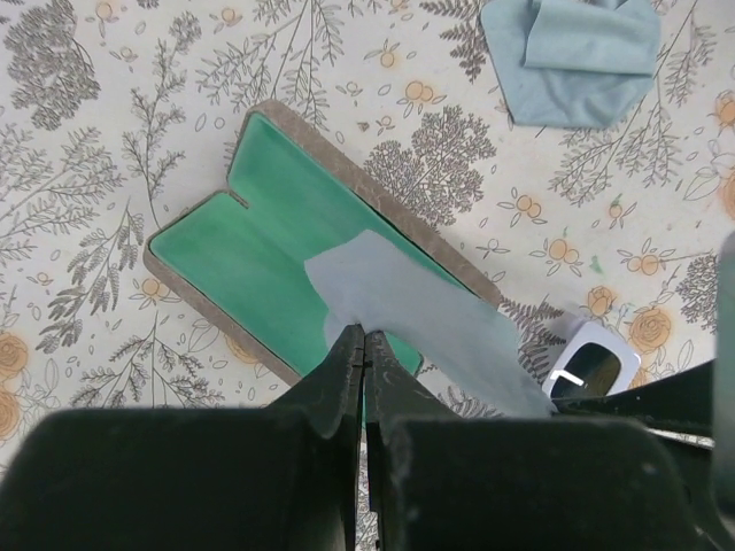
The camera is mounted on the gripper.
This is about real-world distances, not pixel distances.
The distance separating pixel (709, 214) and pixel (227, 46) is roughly 31 centimetres.
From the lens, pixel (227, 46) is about 26 centimetres away.
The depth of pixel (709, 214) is 28 centimetres.
